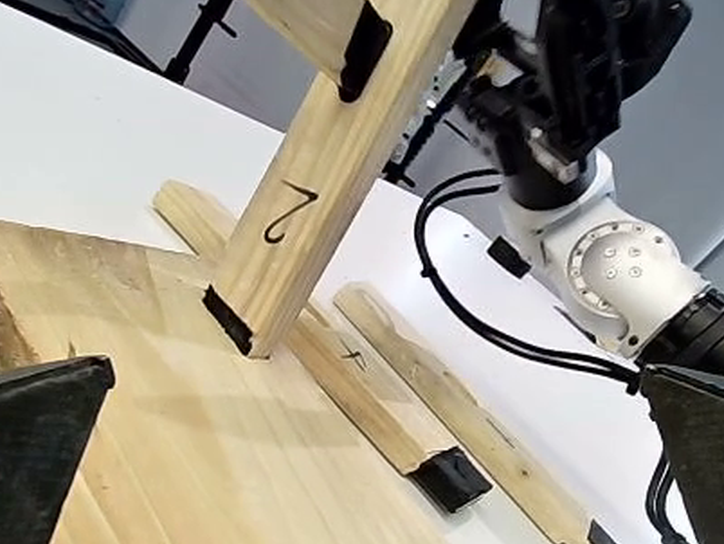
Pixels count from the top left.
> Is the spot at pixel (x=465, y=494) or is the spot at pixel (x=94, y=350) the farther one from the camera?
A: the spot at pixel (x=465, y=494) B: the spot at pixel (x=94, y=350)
A
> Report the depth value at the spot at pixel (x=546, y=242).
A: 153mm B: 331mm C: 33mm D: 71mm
B
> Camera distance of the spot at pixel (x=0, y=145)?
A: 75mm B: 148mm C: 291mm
C
